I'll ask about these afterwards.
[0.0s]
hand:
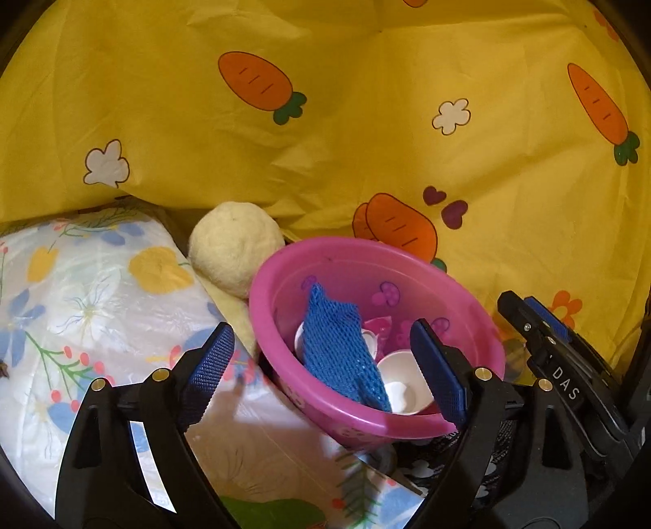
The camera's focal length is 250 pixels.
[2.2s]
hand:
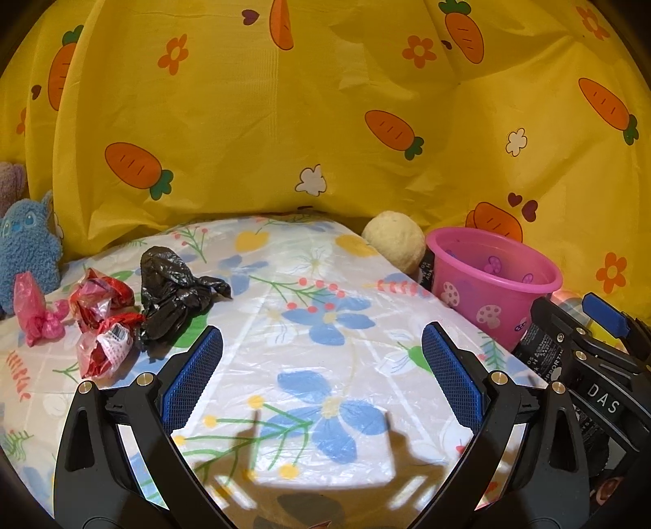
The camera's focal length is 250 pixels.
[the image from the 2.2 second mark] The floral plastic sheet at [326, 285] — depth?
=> 13.2 inches
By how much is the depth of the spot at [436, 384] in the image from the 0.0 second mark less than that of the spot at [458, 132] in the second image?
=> 16.8 inches
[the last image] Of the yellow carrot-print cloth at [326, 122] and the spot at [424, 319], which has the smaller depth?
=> the spot at [424, 319]
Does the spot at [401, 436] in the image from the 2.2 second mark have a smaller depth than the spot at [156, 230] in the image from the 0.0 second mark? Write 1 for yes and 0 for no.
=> 1
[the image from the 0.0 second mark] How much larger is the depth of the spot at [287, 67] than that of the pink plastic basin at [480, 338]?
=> 3.8 inches
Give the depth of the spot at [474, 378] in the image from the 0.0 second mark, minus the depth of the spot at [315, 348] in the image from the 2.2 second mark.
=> -7.1 inches
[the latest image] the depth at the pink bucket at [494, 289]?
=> 9.6 inches
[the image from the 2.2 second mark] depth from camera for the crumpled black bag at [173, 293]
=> 9.8 inches
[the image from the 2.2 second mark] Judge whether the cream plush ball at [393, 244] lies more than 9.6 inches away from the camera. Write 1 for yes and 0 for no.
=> 1
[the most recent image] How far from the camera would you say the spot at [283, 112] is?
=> 13.5 inches
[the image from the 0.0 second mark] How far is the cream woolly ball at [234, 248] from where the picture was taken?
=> 11.8 inches
